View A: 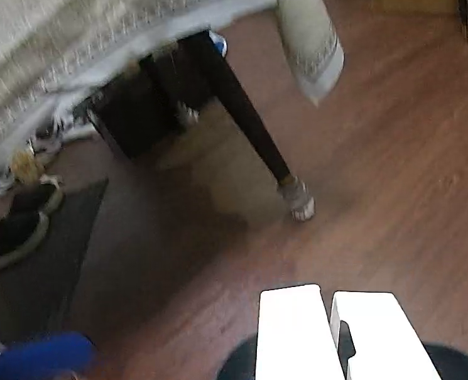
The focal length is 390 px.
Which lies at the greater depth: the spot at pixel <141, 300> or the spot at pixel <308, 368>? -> The spot at pixel <141, 300>, it's more distant.
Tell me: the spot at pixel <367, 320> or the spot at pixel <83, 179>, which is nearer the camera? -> It looks like the spot at pixel <367, 320> is nearer.
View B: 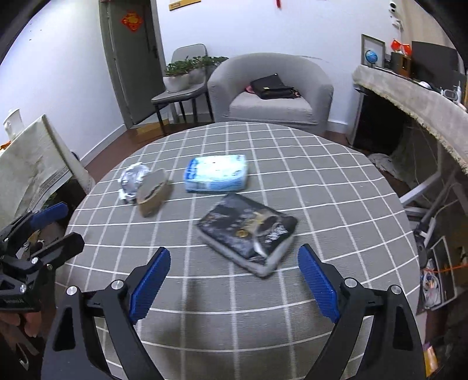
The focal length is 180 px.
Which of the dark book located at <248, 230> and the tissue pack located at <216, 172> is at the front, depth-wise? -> The dark book is nearer the lens.
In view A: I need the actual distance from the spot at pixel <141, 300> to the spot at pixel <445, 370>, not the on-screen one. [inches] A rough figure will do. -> Looks like 24 inches.
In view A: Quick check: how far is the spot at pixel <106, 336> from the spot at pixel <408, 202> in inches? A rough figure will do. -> Around 26 inches.
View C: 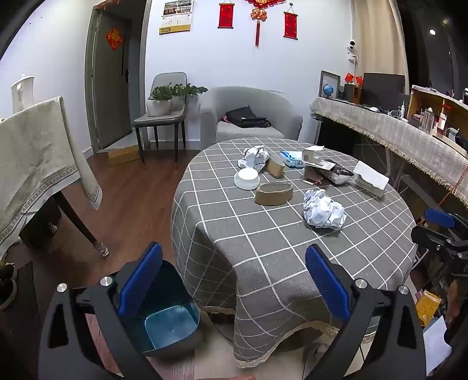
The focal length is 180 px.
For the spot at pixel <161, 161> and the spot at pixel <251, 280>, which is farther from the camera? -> The spot at pixel <161, 161> sits farther back.
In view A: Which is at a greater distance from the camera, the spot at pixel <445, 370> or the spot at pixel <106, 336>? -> the spot at pixel <106, 336>
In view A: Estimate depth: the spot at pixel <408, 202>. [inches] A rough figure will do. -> 27 inches.
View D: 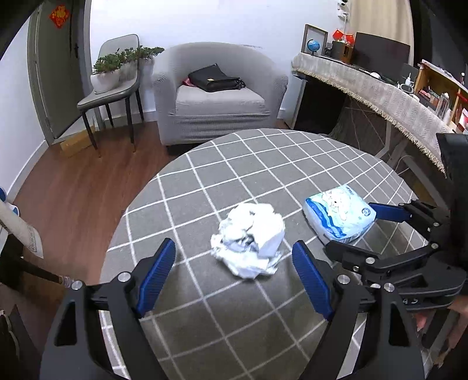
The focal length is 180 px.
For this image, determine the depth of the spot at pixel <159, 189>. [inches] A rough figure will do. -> Roughly 7 inches.
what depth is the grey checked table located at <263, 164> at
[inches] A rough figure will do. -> Maybe 9 inches.
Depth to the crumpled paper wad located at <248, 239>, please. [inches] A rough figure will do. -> It's about 4 inches away.
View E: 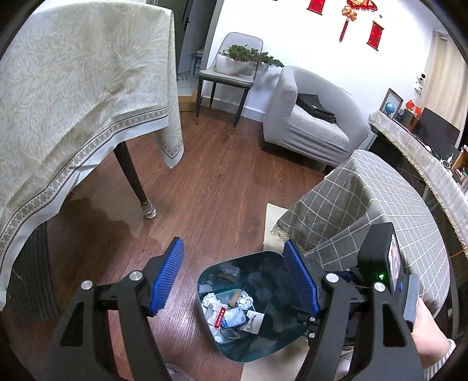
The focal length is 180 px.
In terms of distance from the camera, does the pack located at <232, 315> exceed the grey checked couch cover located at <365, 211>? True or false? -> True.
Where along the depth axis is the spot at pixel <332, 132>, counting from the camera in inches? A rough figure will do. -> That's 41 inches.
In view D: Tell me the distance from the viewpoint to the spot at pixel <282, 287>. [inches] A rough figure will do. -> Estimated at 5 inches.
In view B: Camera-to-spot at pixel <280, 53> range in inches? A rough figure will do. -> I'd estimate 41 inches.
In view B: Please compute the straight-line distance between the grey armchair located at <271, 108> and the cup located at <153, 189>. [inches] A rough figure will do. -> About 36 inches.
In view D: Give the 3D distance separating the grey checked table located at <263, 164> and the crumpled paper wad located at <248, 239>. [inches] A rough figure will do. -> They're about 5 inches apart.
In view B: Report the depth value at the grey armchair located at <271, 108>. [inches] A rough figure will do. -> Approximately 35 inches.
